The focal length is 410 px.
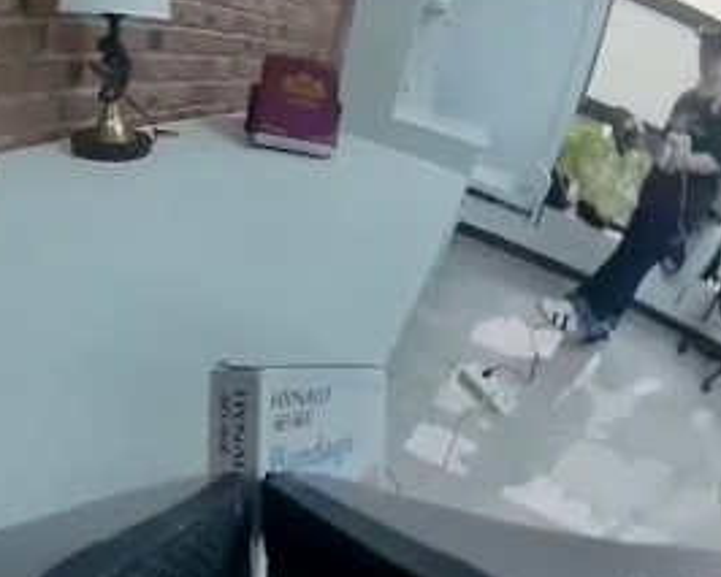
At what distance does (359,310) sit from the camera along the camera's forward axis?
0.392 metres

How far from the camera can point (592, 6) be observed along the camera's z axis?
2040 mm

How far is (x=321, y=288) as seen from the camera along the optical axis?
0.402 metres

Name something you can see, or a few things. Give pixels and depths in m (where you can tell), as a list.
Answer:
- lamp (115, 6): 0.372 m
- box (304, 423)

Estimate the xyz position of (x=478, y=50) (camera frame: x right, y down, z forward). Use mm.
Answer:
(765, -1403, 2278)

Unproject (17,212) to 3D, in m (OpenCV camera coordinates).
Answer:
(-0.363, -0.081, 0.331)

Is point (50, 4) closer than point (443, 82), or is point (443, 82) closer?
point (50, 4)

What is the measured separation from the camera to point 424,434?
4.158 ft

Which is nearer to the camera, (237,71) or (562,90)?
(237,71)

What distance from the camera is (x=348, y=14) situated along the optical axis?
1.439 metres

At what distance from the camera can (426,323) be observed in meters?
1.795

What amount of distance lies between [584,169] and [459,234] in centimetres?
97.6

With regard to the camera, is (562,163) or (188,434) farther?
(562,163)

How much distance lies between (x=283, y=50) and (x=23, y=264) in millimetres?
1095

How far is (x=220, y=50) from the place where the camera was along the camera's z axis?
0.837 meters

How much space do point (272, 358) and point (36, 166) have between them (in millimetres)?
451

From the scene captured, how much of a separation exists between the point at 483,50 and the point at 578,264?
5.001ft

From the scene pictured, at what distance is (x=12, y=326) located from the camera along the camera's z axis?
0.737ft
